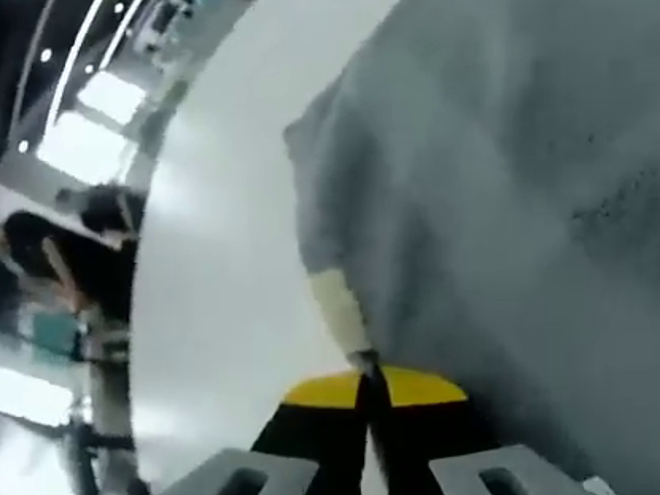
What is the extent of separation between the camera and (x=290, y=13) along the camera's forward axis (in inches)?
17.23

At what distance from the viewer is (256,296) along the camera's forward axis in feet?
0.731

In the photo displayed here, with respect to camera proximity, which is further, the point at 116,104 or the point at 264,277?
the point at 116,104

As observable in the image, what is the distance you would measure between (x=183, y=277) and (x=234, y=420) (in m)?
0.207

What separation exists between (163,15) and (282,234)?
18.706 ft

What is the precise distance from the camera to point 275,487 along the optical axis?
5.5 cm

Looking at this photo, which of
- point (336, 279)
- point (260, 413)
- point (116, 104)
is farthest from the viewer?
point (116, 104)

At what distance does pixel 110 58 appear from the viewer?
4413 mm

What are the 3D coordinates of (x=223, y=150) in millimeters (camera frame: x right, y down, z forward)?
(-135, -118, 394)

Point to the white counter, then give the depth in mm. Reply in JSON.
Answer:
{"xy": [220, 220], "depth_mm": 319}

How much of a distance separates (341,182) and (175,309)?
28.6 cm

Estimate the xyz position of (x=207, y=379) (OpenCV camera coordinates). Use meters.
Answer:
(-0.103, 0.109, 0.252)

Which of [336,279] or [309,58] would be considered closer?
[336,279]

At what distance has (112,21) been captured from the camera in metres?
4.010

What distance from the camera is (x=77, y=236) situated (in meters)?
1.495

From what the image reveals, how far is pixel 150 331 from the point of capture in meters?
0.446

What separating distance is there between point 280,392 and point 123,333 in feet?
6.458

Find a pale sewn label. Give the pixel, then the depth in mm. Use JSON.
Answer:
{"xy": [339, 317], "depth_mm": 144}

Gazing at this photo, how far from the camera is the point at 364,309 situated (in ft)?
0.461

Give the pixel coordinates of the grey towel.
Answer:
(595, 158)
